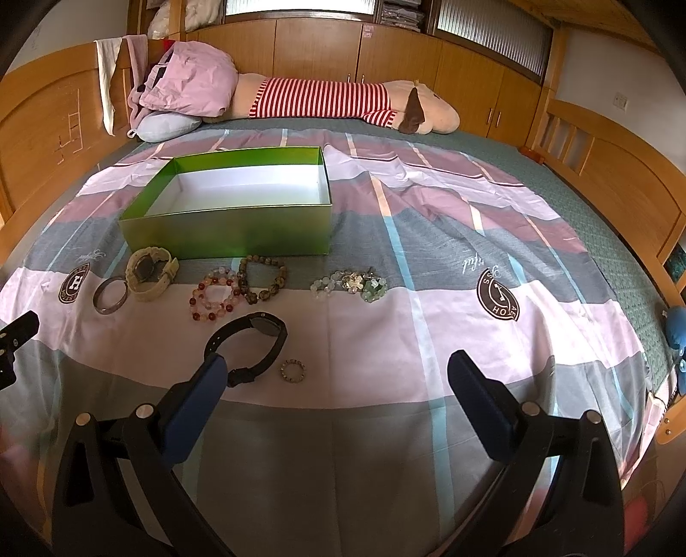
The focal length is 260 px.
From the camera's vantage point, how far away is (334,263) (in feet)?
1.054

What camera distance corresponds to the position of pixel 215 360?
0.298 feet

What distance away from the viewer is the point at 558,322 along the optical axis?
0.255m

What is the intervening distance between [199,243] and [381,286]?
22.3cm

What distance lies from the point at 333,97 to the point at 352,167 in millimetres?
576

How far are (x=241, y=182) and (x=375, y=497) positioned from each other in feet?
1.603

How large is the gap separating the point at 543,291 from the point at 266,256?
0.380m

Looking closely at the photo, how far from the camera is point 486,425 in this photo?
0.068 m

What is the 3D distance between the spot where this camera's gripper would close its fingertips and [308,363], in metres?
0.111

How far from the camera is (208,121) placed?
0.781m

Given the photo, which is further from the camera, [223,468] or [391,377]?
[391,377]

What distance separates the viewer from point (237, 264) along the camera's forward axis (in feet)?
0.993

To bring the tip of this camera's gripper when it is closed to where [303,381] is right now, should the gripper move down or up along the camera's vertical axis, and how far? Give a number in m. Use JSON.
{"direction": "down", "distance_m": 0.053}

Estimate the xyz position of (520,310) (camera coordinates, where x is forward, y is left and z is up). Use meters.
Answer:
(0.293, -0.244, -0.042)

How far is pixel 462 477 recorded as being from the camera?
6.25 inches

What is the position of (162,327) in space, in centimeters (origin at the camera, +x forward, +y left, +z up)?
(23.1, 18.7, -5.1)

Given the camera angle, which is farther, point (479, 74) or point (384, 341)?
point (479, 74)

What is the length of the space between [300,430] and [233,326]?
11.6 centimetres

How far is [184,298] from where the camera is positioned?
10.27 inches

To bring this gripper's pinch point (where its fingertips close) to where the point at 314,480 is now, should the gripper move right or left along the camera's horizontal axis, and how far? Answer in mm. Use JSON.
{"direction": "left", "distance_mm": 20}

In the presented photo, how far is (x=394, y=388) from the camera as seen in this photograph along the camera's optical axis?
21.8 centimetres

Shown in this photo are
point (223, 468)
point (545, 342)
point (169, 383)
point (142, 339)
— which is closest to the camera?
point (223, 468)

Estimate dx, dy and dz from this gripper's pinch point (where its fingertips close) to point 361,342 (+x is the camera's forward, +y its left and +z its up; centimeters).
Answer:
(12.0, -2.0, -2.4)

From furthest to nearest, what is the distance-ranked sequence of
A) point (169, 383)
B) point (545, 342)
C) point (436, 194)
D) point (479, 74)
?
point (479, 74) → point (436, 194) → point (545, 342) → point (169, 383)

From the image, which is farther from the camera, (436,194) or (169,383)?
(436,194)

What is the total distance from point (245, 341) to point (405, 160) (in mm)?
582

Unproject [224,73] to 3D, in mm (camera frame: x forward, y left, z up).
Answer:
(662, 409, 734)
